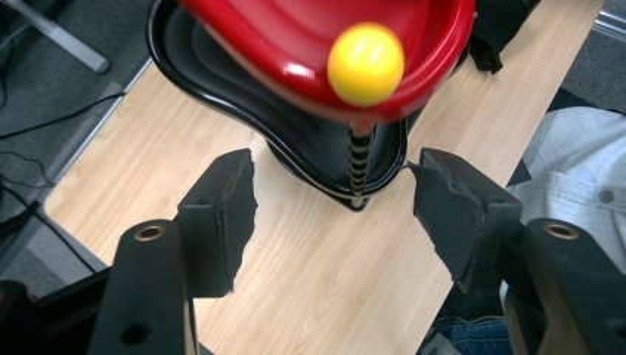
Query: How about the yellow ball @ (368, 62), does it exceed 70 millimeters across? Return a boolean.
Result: False
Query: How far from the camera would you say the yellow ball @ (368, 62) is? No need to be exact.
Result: Roughly 12 centimeters.
